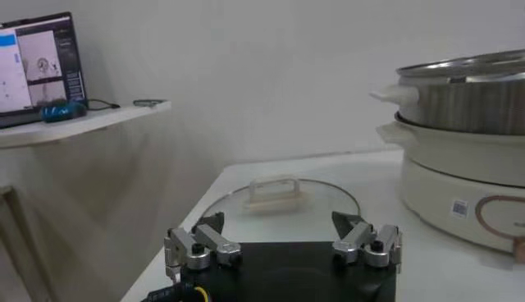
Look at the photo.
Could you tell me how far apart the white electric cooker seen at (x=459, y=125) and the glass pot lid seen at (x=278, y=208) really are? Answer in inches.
12.2 inches

